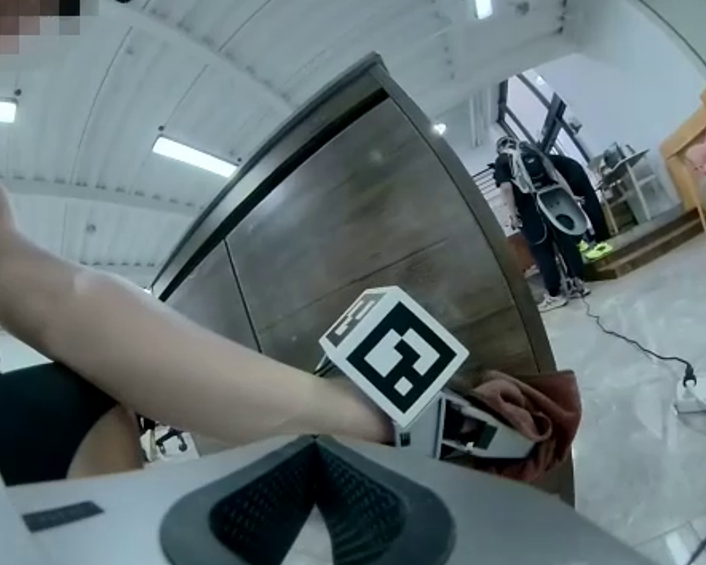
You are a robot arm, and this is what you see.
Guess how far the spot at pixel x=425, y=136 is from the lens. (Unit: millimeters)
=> I'd estimate 278mm.
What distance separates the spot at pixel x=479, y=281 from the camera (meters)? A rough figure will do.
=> Approximately 0.25m.
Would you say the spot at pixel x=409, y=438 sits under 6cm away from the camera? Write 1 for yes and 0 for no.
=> 0
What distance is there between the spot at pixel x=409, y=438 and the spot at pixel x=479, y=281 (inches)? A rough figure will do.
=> approx 7in
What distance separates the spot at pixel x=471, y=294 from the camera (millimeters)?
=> Maybe 254mm.
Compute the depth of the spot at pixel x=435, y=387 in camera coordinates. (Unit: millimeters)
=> 136mm from the camera.
